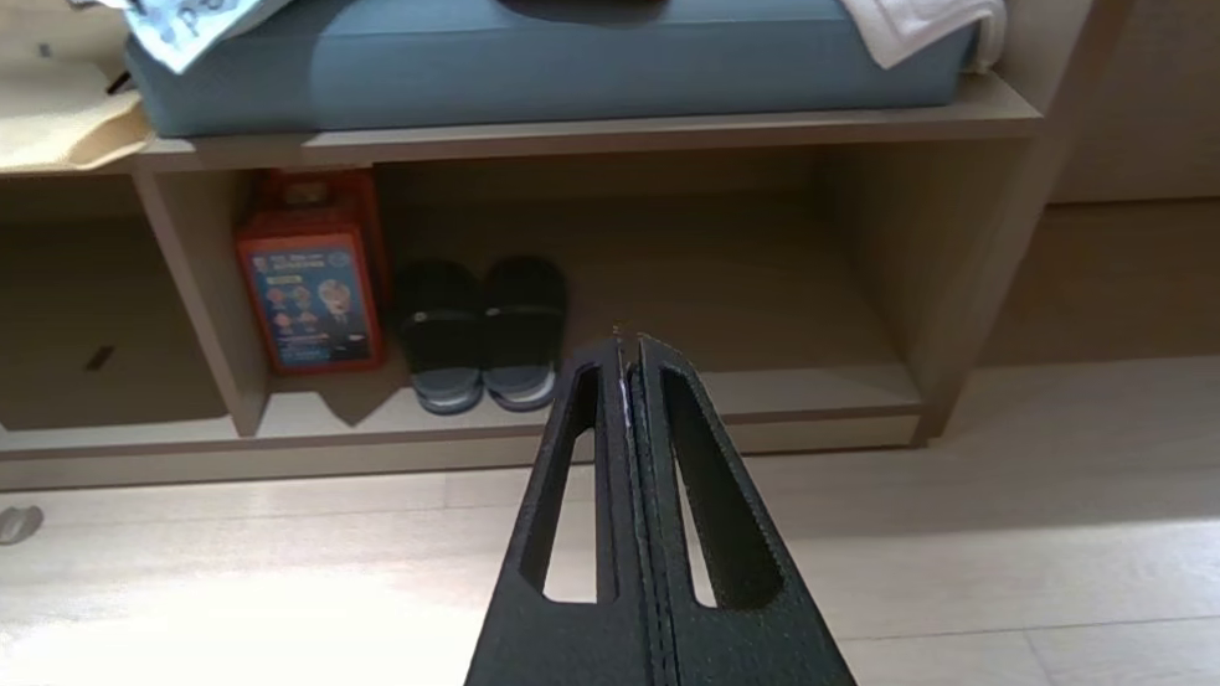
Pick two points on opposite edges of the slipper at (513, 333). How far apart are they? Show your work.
Physical size ≈ 9.6 cm
Edge pixels: (486, 333), (563, 334)
Size in the image = sqrt((563 - 486)^2 + (334 - 333)^2) = 77 px
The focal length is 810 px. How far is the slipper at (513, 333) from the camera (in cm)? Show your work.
Depth = focal length * physical size / size in the image = 810 * 9.6 / 77 = 101.0 cm
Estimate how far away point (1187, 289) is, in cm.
119.2
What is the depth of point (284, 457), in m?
0.95
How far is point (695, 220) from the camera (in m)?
1.23
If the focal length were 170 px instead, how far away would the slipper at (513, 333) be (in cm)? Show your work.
Depth = focal length * physical size / size in the image = 170 * 9.6 / 77 = 21.2 cm
